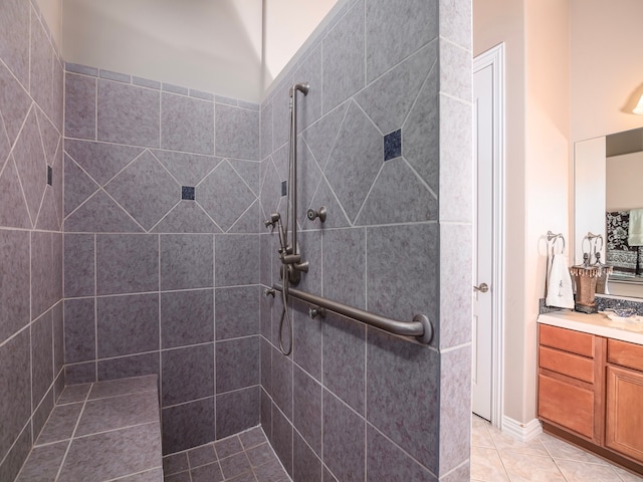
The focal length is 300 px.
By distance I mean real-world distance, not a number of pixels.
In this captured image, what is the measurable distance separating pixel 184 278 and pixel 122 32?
1.37 meters

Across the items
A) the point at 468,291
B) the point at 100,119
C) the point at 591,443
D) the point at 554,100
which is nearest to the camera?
the point at 468,291

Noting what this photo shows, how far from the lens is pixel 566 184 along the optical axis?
228 centimetres

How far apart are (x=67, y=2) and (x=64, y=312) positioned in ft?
5.02

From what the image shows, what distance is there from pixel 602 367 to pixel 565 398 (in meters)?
0.31

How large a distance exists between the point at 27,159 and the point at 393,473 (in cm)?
157

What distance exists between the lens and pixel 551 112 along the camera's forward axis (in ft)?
7.04

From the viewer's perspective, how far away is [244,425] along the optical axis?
195cm

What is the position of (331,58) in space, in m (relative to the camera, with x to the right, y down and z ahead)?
(0.04, -0.73, 1.20)

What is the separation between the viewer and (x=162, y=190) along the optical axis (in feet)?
5.54

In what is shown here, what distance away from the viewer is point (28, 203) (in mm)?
1044

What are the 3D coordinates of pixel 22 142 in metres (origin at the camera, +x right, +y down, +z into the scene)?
(-0.98, -0.32, 0.99)

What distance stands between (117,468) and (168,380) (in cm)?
78

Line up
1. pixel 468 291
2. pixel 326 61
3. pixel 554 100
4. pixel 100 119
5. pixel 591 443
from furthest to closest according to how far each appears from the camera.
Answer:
pixel 554 100 > pixel 591 443 > pixel 100 119 > pixel 326 61 > pixel 468 291

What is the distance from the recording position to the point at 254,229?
1965mm

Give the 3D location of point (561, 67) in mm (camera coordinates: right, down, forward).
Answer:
(1766, -1278, 2227)

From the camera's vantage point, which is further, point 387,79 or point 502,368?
point 502,368

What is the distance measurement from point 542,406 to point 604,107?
6.90 feet

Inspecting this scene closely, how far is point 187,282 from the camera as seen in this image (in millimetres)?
1763

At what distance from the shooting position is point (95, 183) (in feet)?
5.05

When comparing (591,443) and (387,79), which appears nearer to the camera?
(387,79)

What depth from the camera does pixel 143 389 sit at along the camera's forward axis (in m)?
1.51

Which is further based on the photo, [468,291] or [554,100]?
[554,100]
